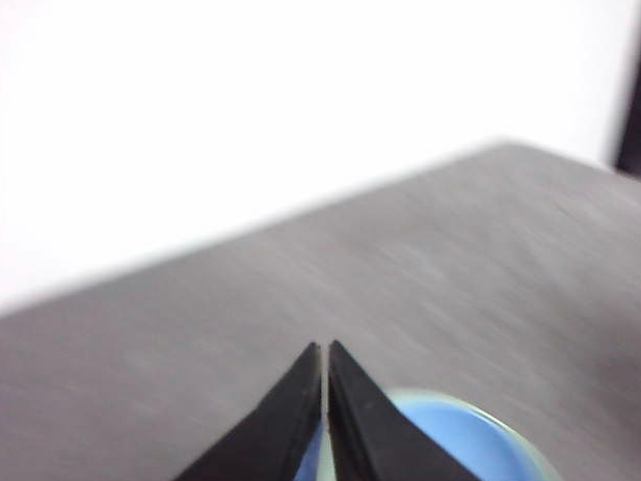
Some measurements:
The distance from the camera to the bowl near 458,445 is 40 cm.
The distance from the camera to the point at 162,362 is 55 cm.
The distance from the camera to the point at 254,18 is 65 cm.
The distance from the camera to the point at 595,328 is 59 cm.
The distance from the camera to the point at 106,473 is 43 cm.
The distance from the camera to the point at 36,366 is 54 cm.
